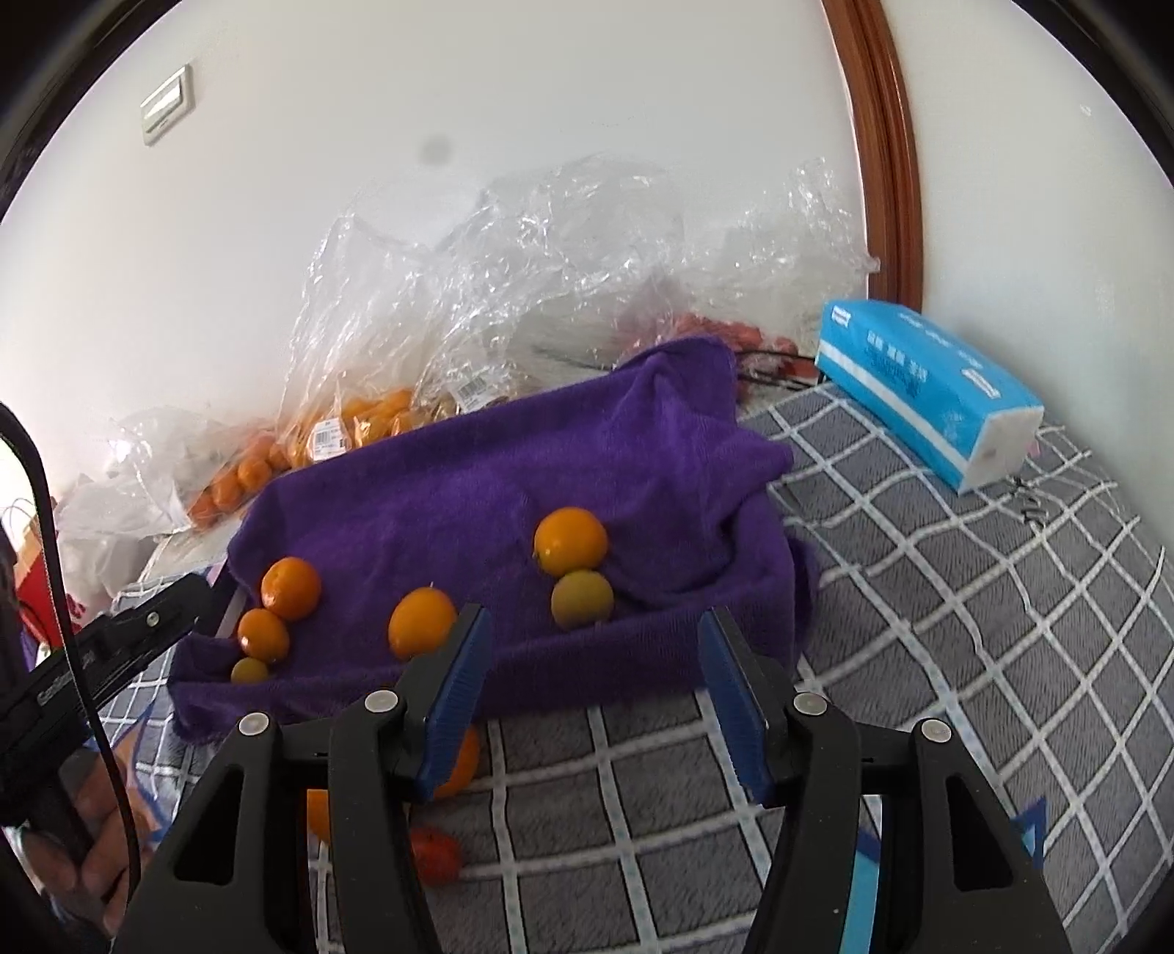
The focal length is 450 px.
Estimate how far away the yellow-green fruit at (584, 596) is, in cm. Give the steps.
Physical size ≈ 2.6 cm
Opposite edges: (551, 607), (611, 589)
Size in the image = √((611 − 551)² + (607 − 589)²) = 63 px
Depth = focal length × physical size / size in the image = 450 × 2.6 / 63 = 18.6 cm
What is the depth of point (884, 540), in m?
0.19
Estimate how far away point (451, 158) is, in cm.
32.8
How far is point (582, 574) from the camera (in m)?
0.19
